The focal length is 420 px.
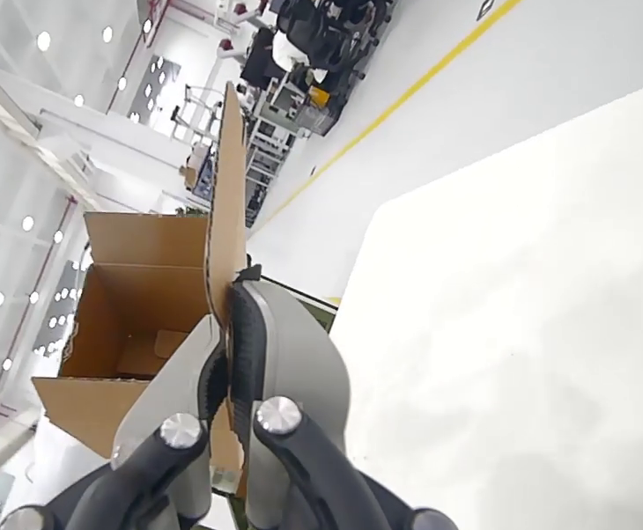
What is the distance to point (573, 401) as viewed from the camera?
0.277 m

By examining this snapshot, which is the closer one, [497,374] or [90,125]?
[497,374]

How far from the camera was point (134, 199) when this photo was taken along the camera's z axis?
5.417 metres

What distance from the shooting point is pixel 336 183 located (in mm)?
2678

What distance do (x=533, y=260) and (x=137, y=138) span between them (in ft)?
15.383

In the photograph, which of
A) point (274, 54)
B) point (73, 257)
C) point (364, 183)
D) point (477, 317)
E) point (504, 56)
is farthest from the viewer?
point (73, 257)

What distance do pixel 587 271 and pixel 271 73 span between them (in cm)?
295.2

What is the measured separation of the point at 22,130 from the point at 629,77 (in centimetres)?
493.3

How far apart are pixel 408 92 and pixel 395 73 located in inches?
12.76

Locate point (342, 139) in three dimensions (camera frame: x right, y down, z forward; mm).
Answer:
(130, -835, 2893)

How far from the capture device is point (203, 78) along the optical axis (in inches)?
209.93

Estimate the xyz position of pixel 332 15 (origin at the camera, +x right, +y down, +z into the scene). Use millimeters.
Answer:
(66, -1592, 2801)

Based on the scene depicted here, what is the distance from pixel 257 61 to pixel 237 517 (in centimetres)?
277.2

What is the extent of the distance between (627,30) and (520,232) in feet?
3.473

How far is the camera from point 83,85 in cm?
497.9

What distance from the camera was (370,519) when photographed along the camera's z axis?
0.066 m

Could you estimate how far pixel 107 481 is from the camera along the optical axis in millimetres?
65

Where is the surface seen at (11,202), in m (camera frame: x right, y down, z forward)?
(-3.818, -0.834, 4.690)

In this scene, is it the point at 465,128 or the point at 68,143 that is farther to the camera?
the point at 68,143

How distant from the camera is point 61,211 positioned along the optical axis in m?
5.640

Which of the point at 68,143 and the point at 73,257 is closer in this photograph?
the point at 68,143

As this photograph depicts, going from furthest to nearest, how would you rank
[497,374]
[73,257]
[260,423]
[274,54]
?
[73,257] → [274,54] → [497,374] → [260,423]

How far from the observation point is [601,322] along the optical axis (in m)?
0.287
